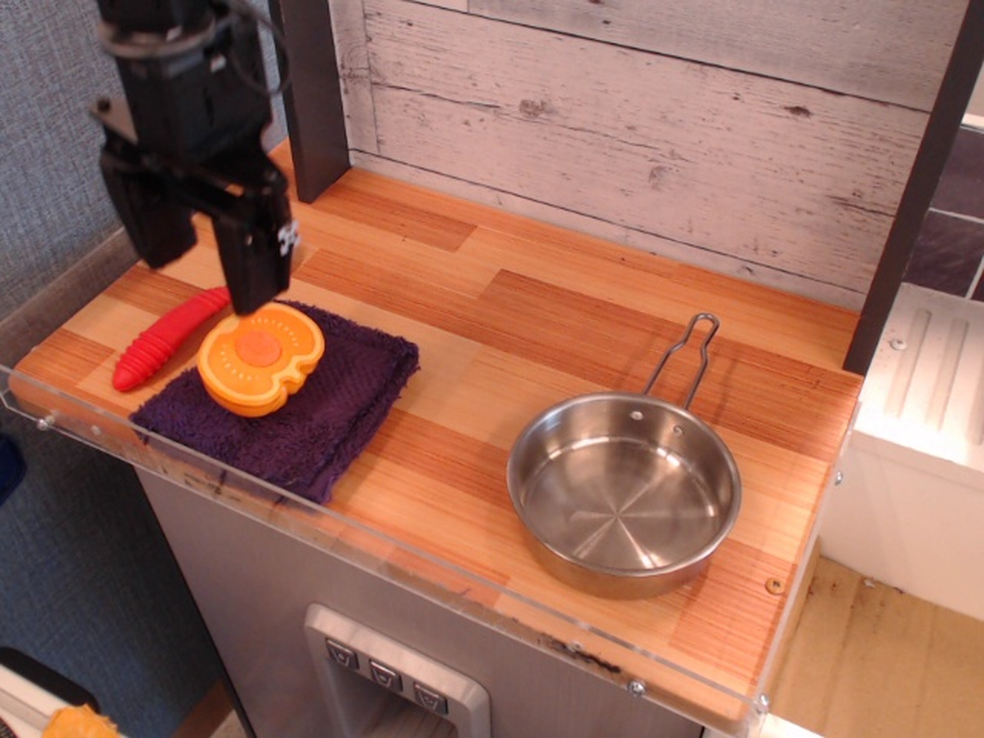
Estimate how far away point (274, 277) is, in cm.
39.1
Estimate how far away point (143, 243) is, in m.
0.397
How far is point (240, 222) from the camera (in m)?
0.347
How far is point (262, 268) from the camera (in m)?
0.381
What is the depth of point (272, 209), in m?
0.347
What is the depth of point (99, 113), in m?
0.372
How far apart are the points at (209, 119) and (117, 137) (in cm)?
5.8
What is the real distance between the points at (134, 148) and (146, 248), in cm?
4.4
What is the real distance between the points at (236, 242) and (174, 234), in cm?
7.3
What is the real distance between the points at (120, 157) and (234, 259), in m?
0.068
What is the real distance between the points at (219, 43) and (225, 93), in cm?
1.9
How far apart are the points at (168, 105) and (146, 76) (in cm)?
1.2
